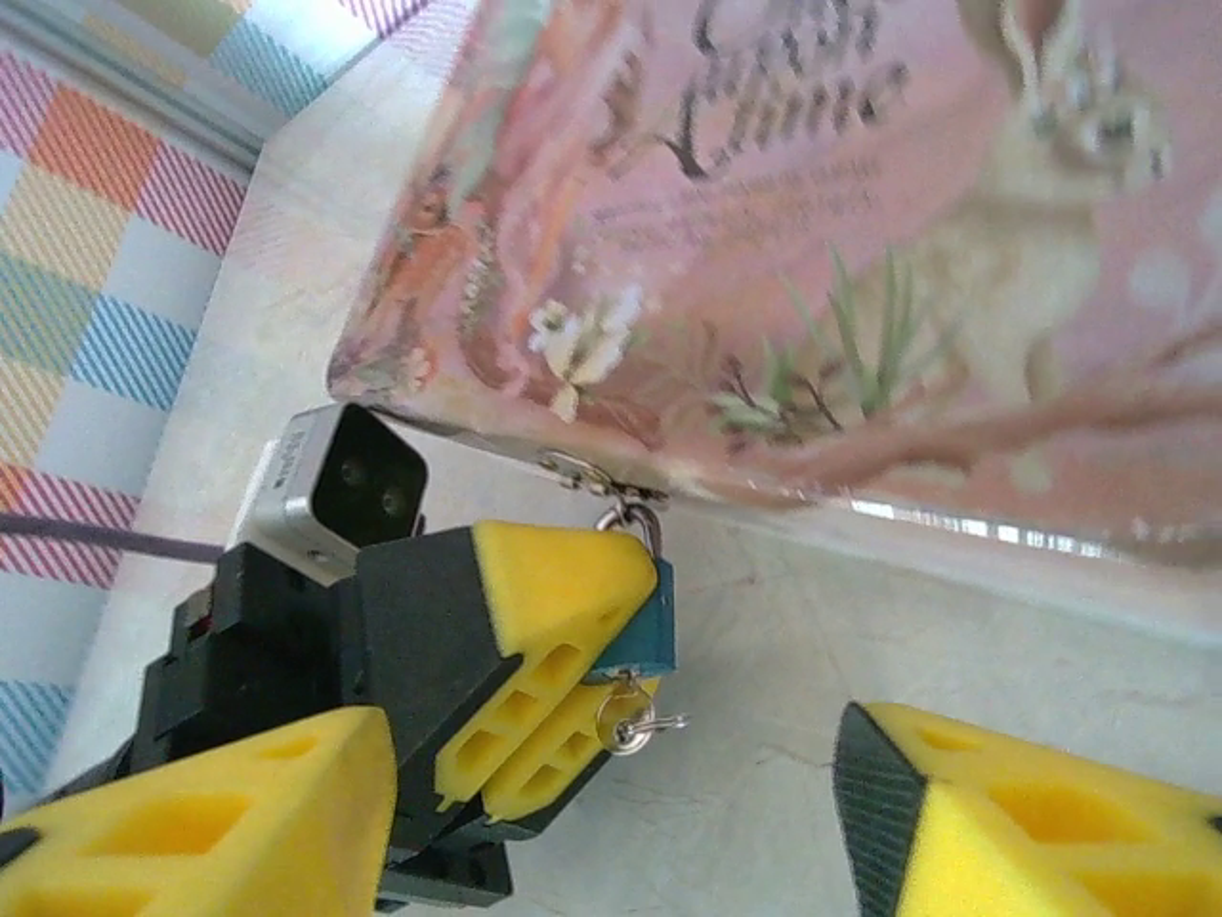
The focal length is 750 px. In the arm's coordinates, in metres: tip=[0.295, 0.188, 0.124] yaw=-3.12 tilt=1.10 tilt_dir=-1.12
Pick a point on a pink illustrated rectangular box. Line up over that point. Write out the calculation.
Pink illustrated rectangular box: at (917, 228)
Where the gripper would land: (736, 762)
Offset right in the image ≈ 0.046 m
Offset up in the image ≈ 0.074 m
Image right, in the arm's axes = (cos(yaw), sin(yaw)) = (cos(-3.12), sin(-3.12)) = (-1.000, -0.022)
Image up, in the arm's axes = (-sin(yaw), cos(yaw)) = (0.022, -1.000)
Move = offset right × image right + offset up × image up = 0.046 × (-1.000, -0.022) + 0.074 × (0.022, -1.000) = (-0.044, -0.075) m
Goal = tip + move = (0.295, 0.188) + (-0.044, -0.075) = (0.251, 0.113) m
Length of the move = √((-0.044)² + (-0.075)²) = 0.087 m
Already lined up (within 0.02 m)? 0.087 ≥ 0.02, so no
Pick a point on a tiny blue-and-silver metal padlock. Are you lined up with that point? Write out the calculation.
Tiny blue-and-silver metal padlock: at (659, 621)
Where the gripper would land: (736, 762)
Offset right in the image ≈ -0.030 m
Offset up in the image ≈ 0.033 m
Image right, in the arm's axes = (cos(yaw), sin(yaw)) = (cos(-3.12), sin(-3.12)) = (-1.000, -0.022)
Image up, in the arm's axes = (-sin(yaw), cos(yaw)) = (0.022, -1.000)
Move = offset right × image right + offset up × image up = -0.030 × (-1.000, -0.022) + 0.033 × (0.022, -1.000) = (0.031, -0.032) m
Goal = tip + move = (0.295, 0.188) + (0.031, -0.032) = (0.326, 0.156) m
Length of the move = √(0.031² + (-0.032)²) = 0.045 m
Lined up (within 0.02 m)? 0.045 ≥ 0.02, so no
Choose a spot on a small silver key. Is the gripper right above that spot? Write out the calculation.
Small silver key: at (621, 721)
Where the gripper would land: (736, 762)
Offset right in the image ≈ -0.053 m
Offset up in the image ≈ 0.016 m
Image right, in the arm's axes = (cos(yaw), sin(yaw)) = (cos(-3.12), sin(-3.12)) = (-1.000, -0.022)
Image up, in the arm's axes = (-sin(yaw), cos(yaw)) = (0.022, -1.000)
Move = offset right × image right + offset up × image up = -0.053 × (-1.000, -0.022) + 0.016 × (0.022, -1.000) = (0.053, -0.015) m
Goal = tip + move = (0.295, 0.188) + (0.053, -0.015) = (0.348, 0.173) m
Length of the move = √(0.053² + (-0.015)²) = 0.055 m
Lined up (within 0.02 m)? 0.055 ≥ 0.02, so no
